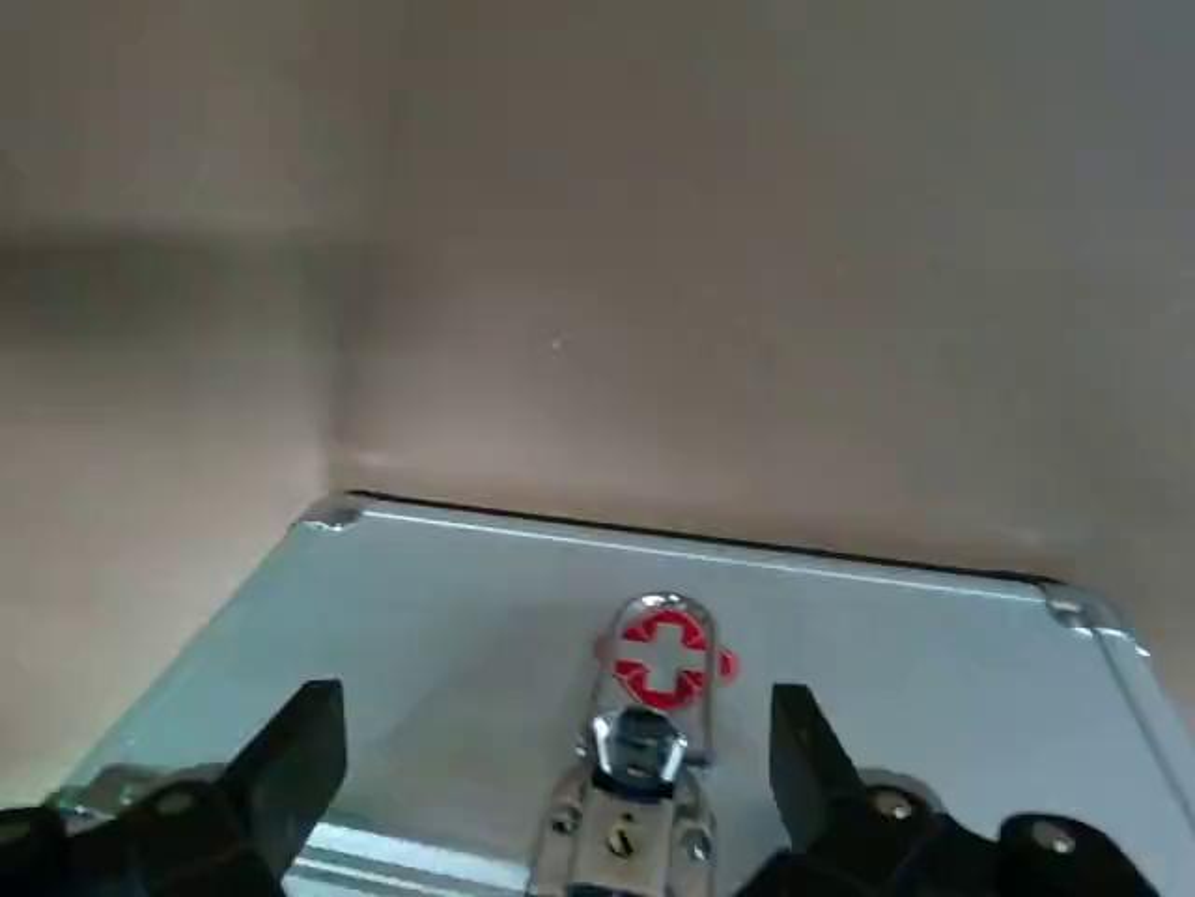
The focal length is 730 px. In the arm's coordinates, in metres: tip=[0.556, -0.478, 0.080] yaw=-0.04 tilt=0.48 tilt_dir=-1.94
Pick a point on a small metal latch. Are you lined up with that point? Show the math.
Small metal latch: pixel (628, 830)
Going straight down, the gripper lands at: (621, 482)
Gap right in the image ~ 0.018 m
Gap up in the image ~ -0.002 m
Image right, in the arm's axes = (cos(yaw), sin(yaw)) = (cos(-0.04), sin(-0.04)) = (0.999, -0.040)
Image up, in the arm's axes = (-sin(yaw), cos(yaw)) = (0.040, 0.999)
Move = gap right * image right + gap up * image up = 0.018 * (0.999, -0.040) + (-0.002) * (0.040, 0.999) = (0.018, -0.003) m
Target = tip + move = (0.556, -0.478) + (0.018, -0.003) = (0.574, -0.481) m
Length of the move = sqrt(0.018**2 + (-0.003)**2) = 0.018 m
Lined up (within 0.02 m)? 0.018 < 0.02, so yes
